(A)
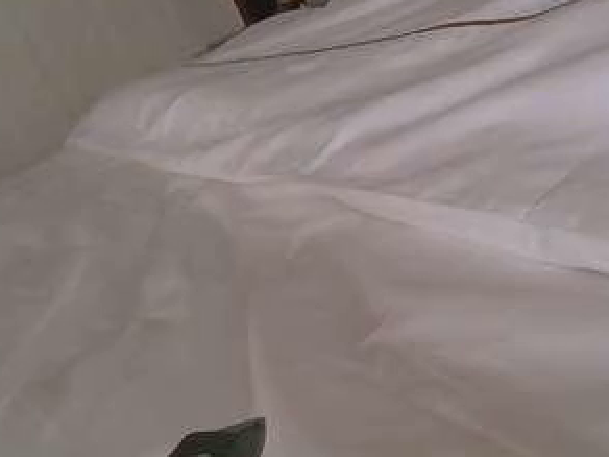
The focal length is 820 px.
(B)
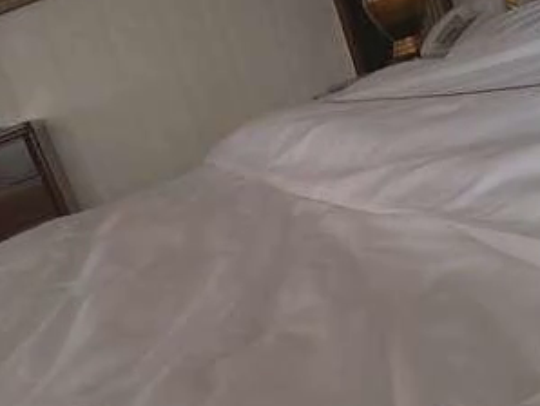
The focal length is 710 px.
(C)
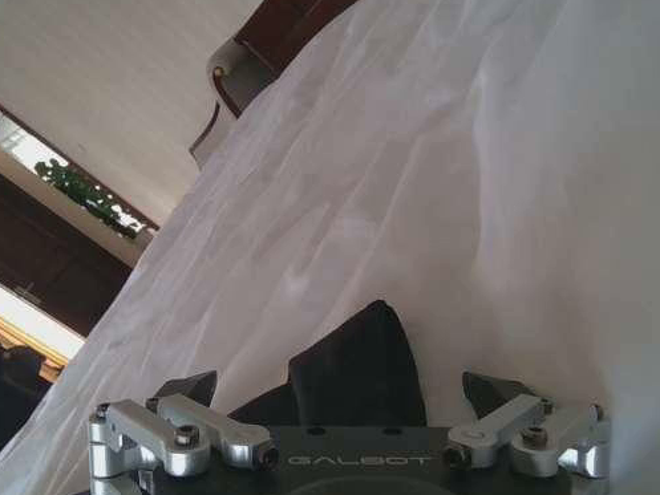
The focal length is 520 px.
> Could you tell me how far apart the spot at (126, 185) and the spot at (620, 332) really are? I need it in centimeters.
469.0 centimeters
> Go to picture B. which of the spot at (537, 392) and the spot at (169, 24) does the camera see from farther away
the spot at (169, 24)
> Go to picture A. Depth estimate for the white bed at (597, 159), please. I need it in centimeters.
39.4 centimeters
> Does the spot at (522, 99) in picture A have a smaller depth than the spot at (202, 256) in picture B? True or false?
true
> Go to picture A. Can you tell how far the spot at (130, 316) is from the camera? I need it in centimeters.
56.4 centimeters
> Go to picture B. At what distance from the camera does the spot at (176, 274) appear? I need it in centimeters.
72.6 centimeters
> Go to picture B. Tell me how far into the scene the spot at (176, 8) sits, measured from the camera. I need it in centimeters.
346.4 centimeters
